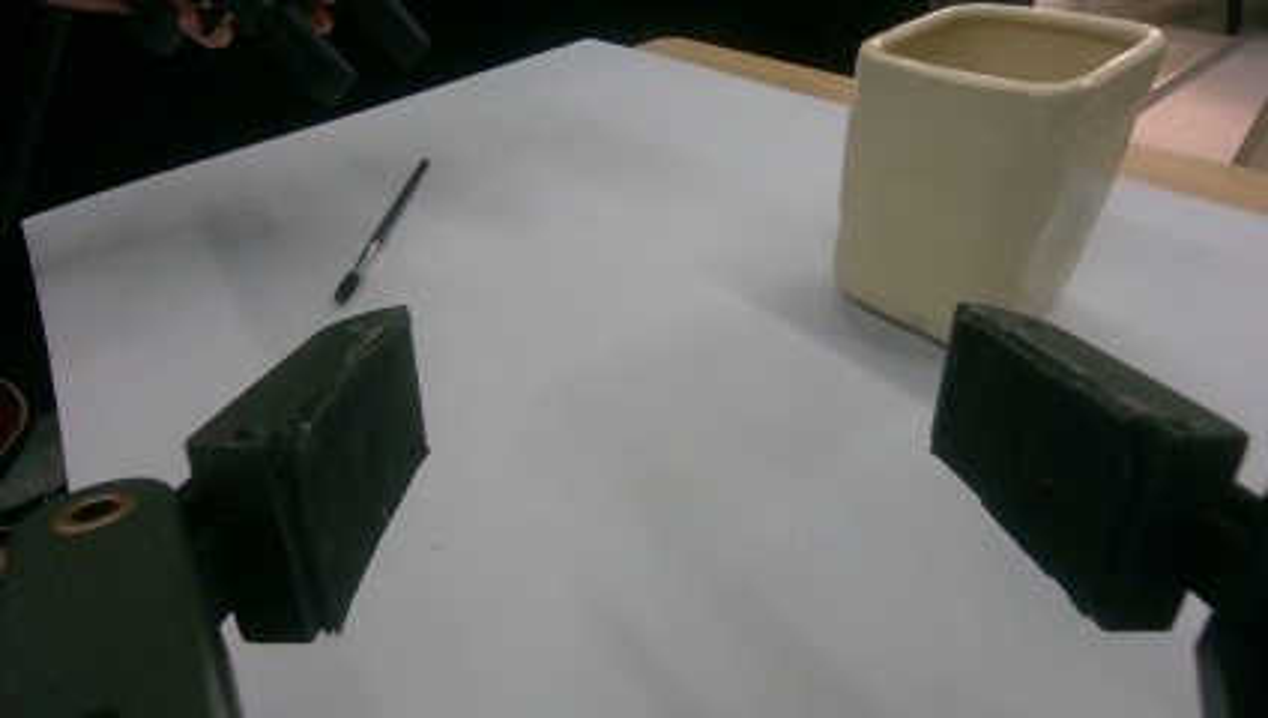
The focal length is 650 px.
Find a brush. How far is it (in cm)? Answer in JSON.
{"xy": [381, 231], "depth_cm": 39.0}
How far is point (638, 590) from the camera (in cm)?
20.1
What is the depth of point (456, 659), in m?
0.19
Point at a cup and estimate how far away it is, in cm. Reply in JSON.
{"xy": [982, 166], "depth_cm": 21.6}
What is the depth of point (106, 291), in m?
0.37
